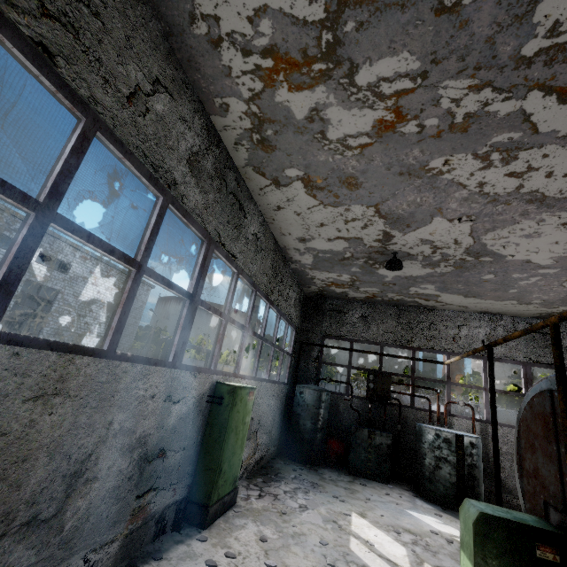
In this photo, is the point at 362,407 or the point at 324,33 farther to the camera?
the point at 362,407

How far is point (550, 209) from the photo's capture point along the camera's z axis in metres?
5.72

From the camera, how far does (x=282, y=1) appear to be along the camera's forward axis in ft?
11.0

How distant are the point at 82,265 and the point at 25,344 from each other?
3009 centimetres

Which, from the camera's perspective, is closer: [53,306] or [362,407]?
[362,407]

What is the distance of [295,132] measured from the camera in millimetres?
5062

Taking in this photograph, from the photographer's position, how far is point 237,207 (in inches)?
251

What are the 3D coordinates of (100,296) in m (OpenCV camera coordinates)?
(-19.01, 1.33, 29.45)

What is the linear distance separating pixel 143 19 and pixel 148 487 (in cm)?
648

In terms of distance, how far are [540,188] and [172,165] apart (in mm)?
6527

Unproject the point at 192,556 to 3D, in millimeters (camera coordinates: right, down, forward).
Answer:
(-1385, 4169, 4324)

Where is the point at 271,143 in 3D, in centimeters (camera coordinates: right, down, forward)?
(-23, -266, 541)

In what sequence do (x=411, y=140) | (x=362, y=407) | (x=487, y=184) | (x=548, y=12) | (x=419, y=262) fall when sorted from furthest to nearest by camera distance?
(x=362, y=407)
(x=419, y=262)
(x=487, y=184)
(x=411, y=140)
(x=548, y=12)

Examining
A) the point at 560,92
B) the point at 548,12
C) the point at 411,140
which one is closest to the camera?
the point at 548,12

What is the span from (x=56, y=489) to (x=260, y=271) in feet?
19.3

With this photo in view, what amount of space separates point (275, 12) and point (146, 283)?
3589 cm

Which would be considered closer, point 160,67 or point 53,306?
point 160,67

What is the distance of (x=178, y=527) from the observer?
4.89 m

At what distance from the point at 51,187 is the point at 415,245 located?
788cm

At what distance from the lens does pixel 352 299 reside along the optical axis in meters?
13.3

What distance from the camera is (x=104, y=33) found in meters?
3.09

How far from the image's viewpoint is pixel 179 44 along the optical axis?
4012mm

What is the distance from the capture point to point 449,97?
403 cm
